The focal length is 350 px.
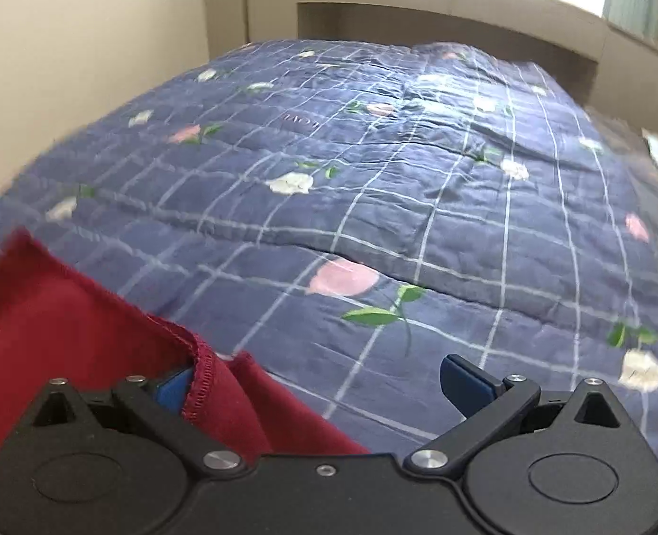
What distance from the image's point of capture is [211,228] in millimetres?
311

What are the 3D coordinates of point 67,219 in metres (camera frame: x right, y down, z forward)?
(-0.300, -0.056, 0.324)

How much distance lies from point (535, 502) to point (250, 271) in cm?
24.8

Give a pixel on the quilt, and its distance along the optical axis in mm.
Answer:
[417,192], 329 mm

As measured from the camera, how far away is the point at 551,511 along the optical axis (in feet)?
0.120

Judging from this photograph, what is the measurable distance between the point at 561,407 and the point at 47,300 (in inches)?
12.60

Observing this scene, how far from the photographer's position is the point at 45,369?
0.593ft

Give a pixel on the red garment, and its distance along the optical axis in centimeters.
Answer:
[52, 325], 20.3 centimeters

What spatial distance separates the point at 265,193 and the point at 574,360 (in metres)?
0.310

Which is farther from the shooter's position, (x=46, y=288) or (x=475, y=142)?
(x=475, y=142)

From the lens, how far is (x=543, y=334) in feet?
0.706

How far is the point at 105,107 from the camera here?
1198mm

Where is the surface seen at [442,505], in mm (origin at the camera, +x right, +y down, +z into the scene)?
(18, 37, 44)

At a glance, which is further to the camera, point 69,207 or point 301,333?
point 69,207

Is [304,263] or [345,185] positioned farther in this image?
[345,185]

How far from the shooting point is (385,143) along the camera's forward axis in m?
0.416

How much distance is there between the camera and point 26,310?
209 mm

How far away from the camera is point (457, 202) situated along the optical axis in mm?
322

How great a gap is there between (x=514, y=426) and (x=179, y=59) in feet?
6.466
